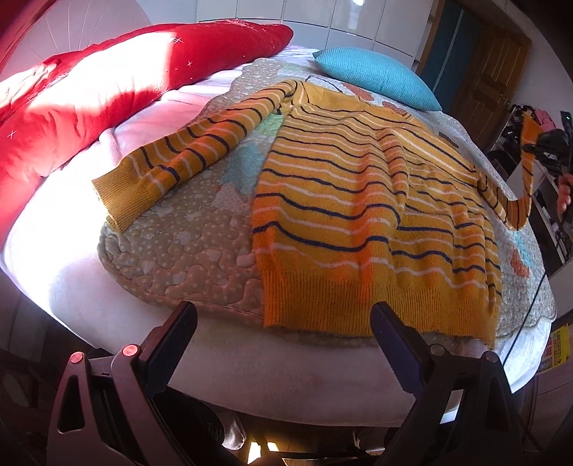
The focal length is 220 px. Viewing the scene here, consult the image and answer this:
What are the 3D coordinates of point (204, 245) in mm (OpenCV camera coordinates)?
(-65, 4, 173)

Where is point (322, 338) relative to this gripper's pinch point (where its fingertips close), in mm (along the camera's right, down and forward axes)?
(27, 35, 12)

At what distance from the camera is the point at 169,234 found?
0.171 meters

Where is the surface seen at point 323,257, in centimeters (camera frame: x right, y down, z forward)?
(3.3, 1.5, 18.0)

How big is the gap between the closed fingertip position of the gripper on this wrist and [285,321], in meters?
0.017

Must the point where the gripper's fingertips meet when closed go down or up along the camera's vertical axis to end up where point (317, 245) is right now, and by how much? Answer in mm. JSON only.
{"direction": "up", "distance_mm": 30}

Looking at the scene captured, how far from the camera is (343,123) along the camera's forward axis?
326 millimetres

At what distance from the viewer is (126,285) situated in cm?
13.1

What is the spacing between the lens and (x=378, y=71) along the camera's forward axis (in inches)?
18.20

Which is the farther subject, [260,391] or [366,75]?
[366,75]

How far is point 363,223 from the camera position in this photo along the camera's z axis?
0.194 meters

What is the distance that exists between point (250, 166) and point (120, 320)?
211 mm

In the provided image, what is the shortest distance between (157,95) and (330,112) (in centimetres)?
36.7

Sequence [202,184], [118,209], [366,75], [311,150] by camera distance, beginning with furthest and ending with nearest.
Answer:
[366,75] → [311,150] → [202,184] → [118,209]

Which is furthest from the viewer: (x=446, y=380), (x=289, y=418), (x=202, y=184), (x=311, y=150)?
(x=311, y=150)

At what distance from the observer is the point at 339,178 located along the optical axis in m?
0.240

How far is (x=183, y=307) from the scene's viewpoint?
0.311ft

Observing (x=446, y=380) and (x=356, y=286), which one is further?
(x=356, y=286)

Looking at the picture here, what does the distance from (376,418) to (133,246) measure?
24.2 cm

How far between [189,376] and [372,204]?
21.3 cm

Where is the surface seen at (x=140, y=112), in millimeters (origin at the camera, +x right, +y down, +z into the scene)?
(-290, -258, 321)

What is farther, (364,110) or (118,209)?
(364,110)

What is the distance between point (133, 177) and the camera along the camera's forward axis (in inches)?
7.06

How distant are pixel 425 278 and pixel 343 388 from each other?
0.390 feet

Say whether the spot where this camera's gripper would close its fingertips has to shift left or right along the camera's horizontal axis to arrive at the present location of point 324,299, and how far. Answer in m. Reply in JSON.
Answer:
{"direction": "right", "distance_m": 0.029}

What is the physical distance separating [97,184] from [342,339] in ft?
0.820

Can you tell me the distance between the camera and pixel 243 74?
452mm
